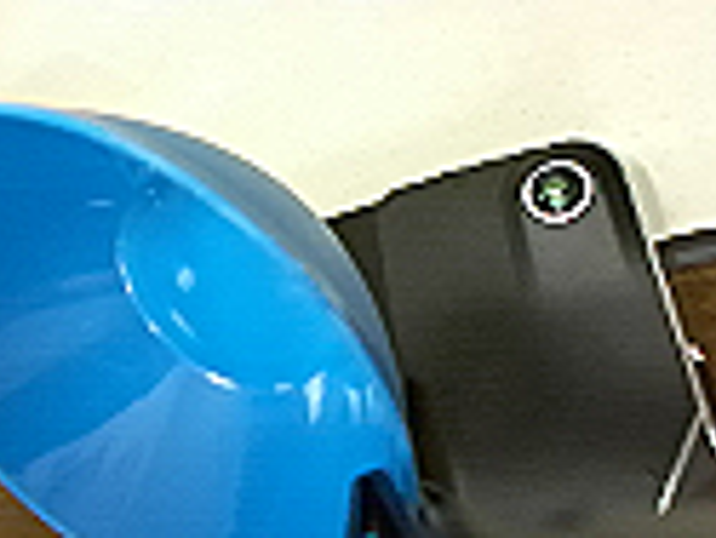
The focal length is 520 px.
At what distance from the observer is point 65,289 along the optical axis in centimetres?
18.2

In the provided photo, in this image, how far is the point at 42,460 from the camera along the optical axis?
173 mm

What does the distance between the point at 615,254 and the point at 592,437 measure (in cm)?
14.7

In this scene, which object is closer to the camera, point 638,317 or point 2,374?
point 2,374

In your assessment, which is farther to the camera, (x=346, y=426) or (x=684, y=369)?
(x=684, y=369)

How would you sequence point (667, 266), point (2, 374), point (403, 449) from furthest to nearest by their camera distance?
point (667, 266), point (2, 374), point (403, 449)

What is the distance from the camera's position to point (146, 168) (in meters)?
0.167

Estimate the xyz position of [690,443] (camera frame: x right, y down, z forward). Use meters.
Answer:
(0.235, 0.125, 0.389)

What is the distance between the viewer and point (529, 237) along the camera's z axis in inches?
18.55

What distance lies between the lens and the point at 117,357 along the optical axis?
0.630 feet

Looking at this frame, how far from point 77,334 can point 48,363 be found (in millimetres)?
14

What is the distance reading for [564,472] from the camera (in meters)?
0.425

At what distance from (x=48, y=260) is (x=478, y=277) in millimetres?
378

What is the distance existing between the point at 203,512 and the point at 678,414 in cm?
36.0

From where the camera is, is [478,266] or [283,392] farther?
[478,266]

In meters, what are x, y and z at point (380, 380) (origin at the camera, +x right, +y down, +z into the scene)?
(0.005, 0.025, 0.116)

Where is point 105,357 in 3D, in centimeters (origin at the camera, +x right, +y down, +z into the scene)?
(-9.6, 3.4, 19.0)

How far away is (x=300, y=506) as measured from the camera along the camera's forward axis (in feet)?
0.562

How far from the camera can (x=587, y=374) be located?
43.1cm

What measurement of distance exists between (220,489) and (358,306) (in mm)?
107

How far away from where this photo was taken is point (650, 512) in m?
0.391

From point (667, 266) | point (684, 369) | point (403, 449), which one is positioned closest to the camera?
point (403, 449)

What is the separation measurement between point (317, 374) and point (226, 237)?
59 millimetres
